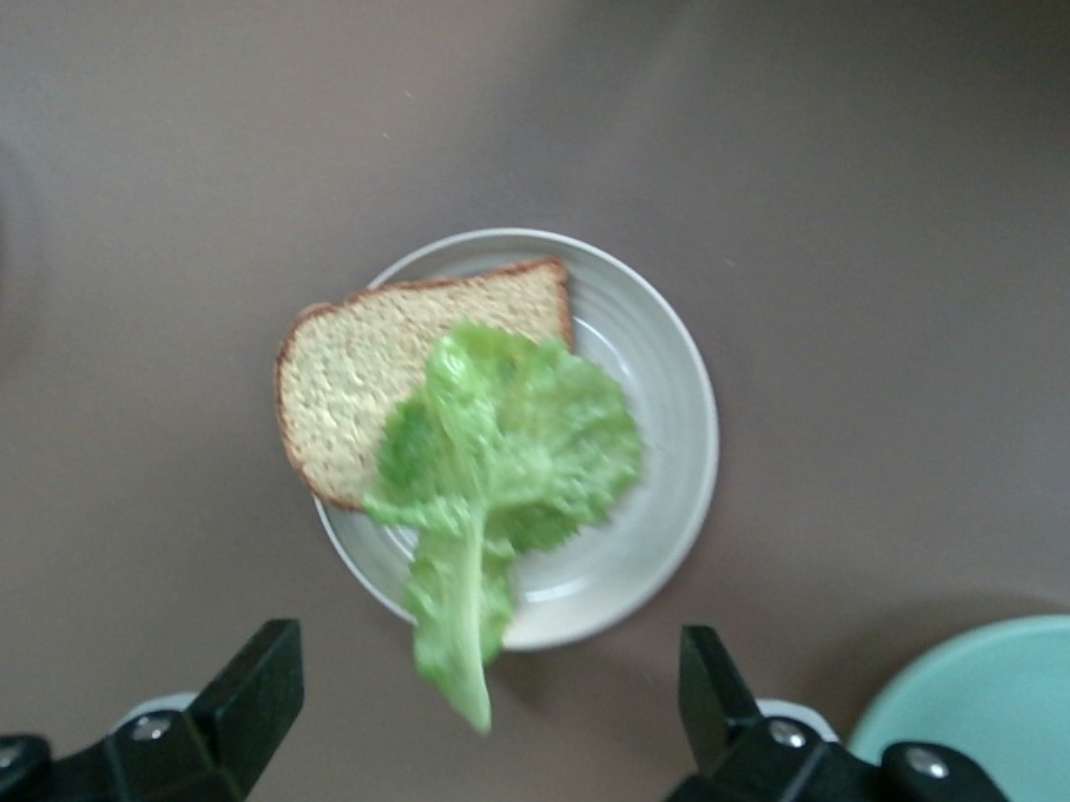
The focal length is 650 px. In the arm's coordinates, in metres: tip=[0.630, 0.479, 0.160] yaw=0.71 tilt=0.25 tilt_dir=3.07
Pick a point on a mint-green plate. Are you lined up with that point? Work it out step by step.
Mint-green plate: at (987, 694)
Spot straight below the gripper: (570, 542)
Offset right in the picture: about 0.185 m
Offset up in the picture: about -0.064 m
Picture right, in the arm's axes = (cos(yaw), sin(yaw)) = (cos(0.71), sin(0.71)) = (0.758, 0.652)
Picture up, in the arm's axes = (-sin(yaw), cos(yaw)) = (-0.652, 0.758)
Move = offset right * picture right + offset up * picture up = 0.185 * (0.758, 0.652) + (-0.064) * (-0.652, 0.758) = (0.182, 0.072) m
Target = tip + move = (0.630, 0.479) + (0.182, 0.072) = (0.812, 0.551) m
Length of the move = sqrt(0.182^2 + 0.072^2) = 0.196 m
Lined up (within 0.02 m)? 0.196 >= 0.02, so no
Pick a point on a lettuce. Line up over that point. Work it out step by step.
Lettuce: at (514, 450)
Spot straight below the gripper: (570, 542)
Offset right in the picture: about -0.021 m
Offset up in the picture: about 0.047 m
Picture right, in the arm's axes = (cos(yaw), sin(yaw)) = (cos(0.71), sin(0.71)) = (0.758, 0.652)
Picture up, in the arm's axes = (-sin(yaw), cos(yaw)) = (-0.652, 0.758)
Move = offset right * picture right + offset up * picture up = -0.021 * (0.758, 0.652) + 0.047 * (-0.652, 0.758) = (-0.047, 0.022) m
Target = tip + move = (0.630, 0.479) + (-0.047, 0.022) = (0.583, 0.501) m
Length of the move = sqrt((-0.047)^2 + 0.022^2) = 0.052 m
Lined up already (within 0.02 m)? 0.052 >= 0.02, so no
